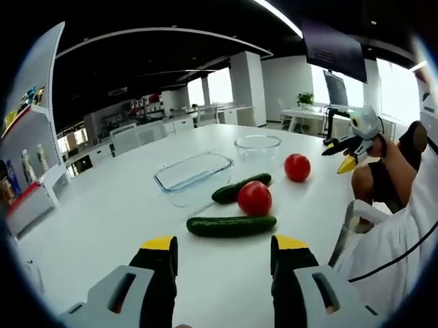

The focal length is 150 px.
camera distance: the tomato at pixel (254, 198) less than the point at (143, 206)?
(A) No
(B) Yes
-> B
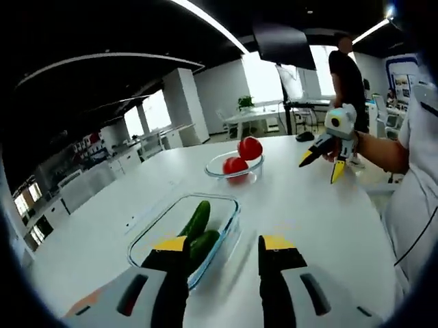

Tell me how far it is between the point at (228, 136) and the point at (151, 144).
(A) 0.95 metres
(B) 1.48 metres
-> B
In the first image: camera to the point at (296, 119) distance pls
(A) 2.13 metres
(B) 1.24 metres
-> A
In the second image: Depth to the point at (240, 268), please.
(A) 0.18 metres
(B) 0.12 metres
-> A
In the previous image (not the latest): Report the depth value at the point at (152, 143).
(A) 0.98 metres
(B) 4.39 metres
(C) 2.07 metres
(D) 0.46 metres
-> A
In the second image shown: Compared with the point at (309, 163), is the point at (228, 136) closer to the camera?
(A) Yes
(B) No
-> B
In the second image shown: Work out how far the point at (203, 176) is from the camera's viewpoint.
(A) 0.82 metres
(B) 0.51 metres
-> B
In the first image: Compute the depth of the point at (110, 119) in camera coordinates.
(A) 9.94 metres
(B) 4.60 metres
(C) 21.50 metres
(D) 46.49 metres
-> B
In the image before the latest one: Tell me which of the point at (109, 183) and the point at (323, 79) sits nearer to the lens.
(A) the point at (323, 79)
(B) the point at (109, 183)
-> B
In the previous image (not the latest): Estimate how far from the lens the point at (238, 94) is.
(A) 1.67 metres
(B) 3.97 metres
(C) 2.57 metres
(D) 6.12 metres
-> B
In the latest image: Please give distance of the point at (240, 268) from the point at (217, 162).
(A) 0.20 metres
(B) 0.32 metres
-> B
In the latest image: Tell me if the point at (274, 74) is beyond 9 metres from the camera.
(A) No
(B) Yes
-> A
